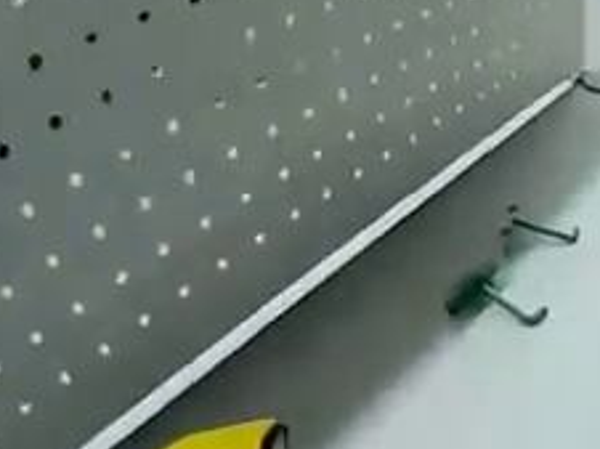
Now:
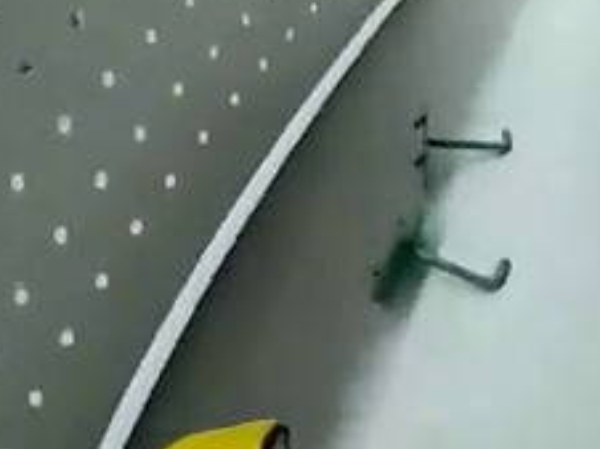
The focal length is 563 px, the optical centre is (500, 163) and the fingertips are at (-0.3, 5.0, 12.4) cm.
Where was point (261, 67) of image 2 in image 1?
[384, 157]
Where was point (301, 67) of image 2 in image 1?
[418, 163]
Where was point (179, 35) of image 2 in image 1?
[314, 124]
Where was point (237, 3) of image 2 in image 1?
[376, 106]
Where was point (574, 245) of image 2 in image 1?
out of view
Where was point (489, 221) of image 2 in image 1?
[547, 283]
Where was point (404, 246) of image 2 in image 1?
[477, 281]
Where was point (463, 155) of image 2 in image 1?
[539, 238]
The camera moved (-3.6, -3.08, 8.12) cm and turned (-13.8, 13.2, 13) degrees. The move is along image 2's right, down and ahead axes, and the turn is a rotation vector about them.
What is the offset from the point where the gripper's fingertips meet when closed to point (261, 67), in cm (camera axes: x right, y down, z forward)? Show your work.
Same point in image 1: (384, 157)
Lens distortion: too large to triangulate
Depth by eye ≈ 25.1 cm
Right of the camera ≈ -11.5 cm
Down from the camera ≈ -4.6 cm
Offset = (right, down, depth) - fingertips = (-11.5, -4.6, 25.1) - (-0.3, 5.0, 12.4) = (-11.2, -9.6, 12.7) cm
Between the fingers? no
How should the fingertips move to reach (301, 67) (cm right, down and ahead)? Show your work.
Same point in image 1: (418, 163)
Lens distortion: too large to triangulate
Depth by eye ≈ 28.1 cm
Right of the camera ≈ -10.5 cm
Down from the camera ≈ -5.0 cm
Offset = (right, down, depth) - fingertips = (-10.5, -5.0, 28.1) - (-0.3, 5.0, 12.4) = (-10.2, -10.0, 15.7) cm
Between the fingers? no
